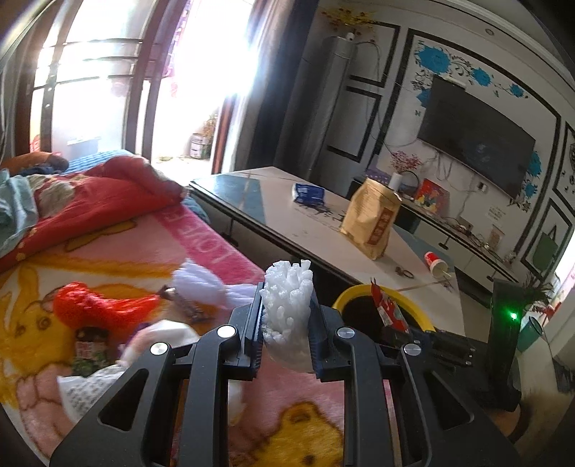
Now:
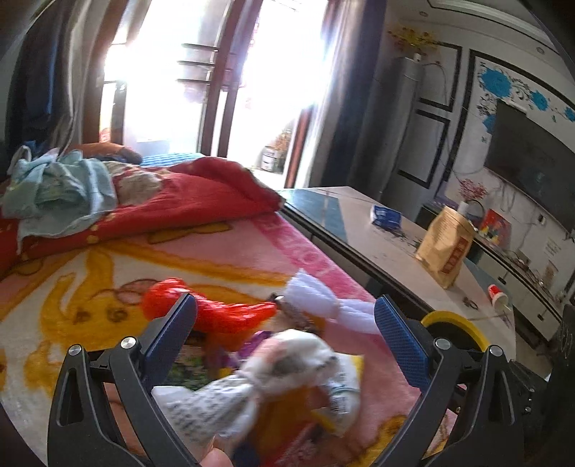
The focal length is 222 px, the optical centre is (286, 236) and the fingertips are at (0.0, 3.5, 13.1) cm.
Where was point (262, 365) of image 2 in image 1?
[133, 354]
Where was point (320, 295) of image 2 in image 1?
[203, 284]
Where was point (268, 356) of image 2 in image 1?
[137, 346]
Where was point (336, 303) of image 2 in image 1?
[223, 289]
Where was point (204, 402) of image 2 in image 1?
[90, 387]
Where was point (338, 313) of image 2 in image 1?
[225, 299]
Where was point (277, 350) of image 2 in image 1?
[146, 340]
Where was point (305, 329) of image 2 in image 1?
[191, 318]
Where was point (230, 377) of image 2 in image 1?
[112, 366]
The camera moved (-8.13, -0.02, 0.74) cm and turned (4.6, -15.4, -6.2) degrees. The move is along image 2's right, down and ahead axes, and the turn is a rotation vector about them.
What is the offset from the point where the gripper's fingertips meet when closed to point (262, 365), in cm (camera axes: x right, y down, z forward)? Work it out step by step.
Match in image 1: (133, 354)
Lens distortion: too large to triangulate
Depth ~ 15.0 cm
Right of the camera ~ -1.9 cm
Down from the camera ~ 10.1 cm
Offset = (right, down, depth) - fingertips = (-1.9, 10.1, 15.0) - (0.0, 3.5, 13.1) = (-1.9, 6.6, 1.9) cm
Is that point where the fingertips would close? no
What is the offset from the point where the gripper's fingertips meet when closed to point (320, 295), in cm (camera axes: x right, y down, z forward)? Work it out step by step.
Match in image 1: (203, 284)
Lens distortion: too large to triangulate
Depth ~ 26.9 cm
Right of the camera ~ 4.2 cm
Down from the camera ~ 7.5 cm
Offset = (right, down, depth) - fingertips = (4.2, 7.5, 26.9) - (0.0, 3.5, 13.1) = (4.2, 4.0, 13.8) cm
Is that point where the fingertips would close? no
